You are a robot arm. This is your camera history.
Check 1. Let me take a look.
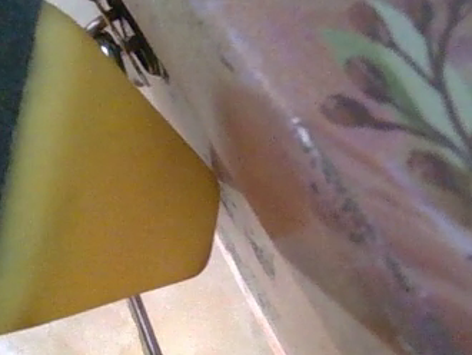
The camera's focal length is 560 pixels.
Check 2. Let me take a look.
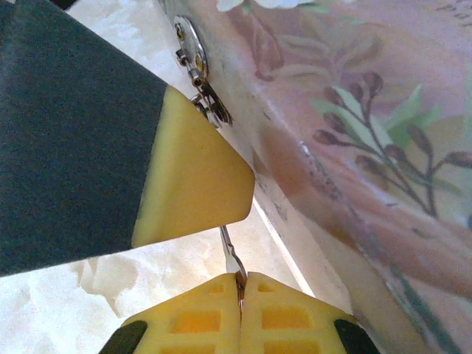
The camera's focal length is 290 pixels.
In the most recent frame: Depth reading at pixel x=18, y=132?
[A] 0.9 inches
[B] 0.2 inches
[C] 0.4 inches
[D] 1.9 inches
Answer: [D]
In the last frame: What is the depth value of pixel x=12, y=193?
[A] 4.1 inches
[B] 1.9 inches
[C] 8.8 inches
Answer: [B]
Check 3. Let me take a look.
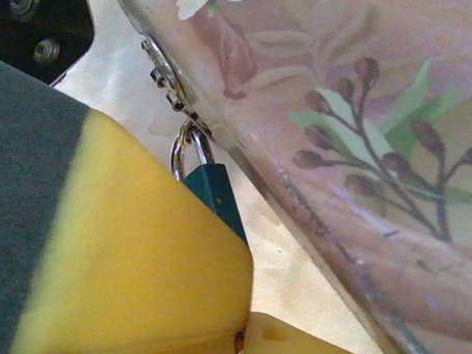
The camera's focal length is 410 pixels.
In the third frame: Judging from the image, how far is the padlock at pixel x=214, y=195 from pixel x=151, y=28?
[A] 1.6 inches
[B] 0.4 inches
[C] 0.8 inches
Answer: [A]
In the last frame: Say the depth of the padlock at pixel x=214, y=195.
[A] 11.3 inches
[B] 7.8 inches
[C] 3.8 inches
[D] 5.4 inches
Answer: [C]
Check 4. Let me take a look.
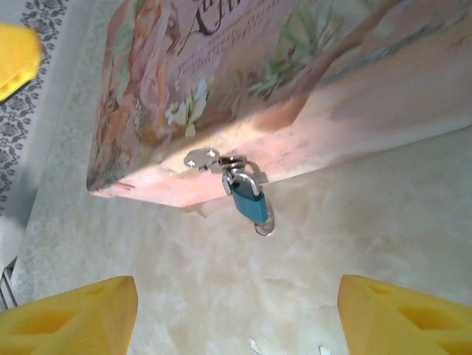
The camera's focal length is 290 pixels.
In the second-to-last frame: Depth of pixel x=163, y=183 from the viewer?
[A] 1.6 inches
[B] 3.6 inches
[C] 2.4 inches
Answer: [C]
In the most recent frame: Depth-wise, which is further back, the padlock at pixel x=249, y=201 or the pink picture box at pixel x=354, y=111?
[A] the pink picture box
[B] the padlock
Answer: [B]
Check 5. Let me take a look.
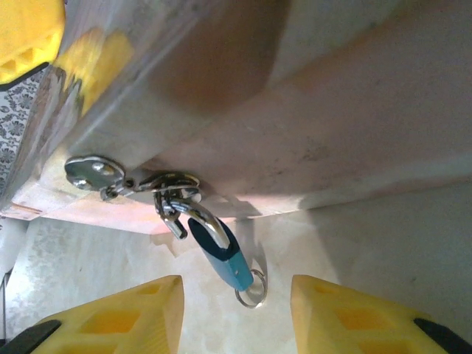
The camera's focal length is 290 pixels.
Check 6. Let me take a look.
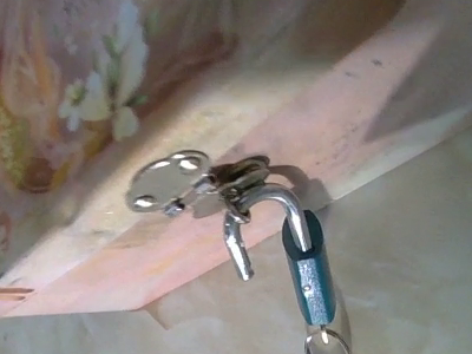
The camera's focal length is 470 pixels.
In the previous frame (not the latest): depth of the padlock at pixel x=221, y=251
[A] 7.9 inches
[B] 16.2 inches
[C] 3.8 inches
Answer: [C]
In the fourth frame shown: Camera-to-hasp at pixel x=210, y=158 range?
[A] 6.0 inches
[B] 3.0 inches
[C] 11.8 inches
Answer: [A]
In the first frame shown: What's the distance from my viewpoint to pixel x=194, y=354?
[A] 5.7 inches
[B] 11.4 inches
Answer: [A]
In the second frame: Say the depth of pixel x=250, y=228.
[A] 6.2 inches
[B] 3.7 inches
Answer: [A]
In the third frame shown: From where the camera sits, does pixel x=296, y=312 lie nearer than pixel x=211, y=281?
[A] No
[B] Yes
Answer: [A]
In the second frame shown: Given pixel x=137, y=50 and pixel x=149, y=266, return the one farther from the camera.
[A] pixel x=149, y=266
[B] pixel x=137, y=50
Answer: [B]
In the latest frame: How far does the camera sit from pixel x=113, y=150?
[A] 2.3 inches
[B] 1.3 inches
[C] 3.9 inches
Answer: [C]
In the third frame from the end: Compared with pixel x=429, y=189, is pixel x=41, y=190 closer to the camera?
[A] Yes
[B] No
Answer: [B]
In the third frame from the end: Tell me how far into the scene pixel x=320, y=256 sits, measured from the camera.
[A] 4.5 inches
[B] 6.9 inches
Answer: [B]
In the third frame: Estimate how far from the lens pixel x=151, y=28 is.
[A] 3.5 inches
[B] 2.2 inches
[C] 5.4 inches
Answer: [A]
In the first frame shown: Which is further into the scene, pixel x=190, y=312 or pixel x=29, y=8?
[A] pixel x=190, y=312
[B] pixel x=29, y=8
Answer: [A]
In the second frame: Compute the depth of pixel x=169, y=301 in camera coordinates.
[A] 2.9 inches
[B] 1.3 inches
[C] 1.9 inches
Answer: [A]
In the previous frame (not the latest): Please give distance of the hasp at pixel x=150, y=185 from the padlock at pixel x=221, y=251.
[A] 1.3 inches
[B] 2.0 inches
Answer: [A]
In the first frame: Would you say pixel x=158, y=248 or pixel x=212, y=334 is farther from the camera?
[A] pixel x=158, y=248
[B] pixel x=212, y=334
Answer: [B]
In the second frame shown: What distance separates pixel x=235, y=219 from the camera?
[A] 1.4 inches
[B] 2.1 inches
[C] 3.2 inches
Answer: [C]
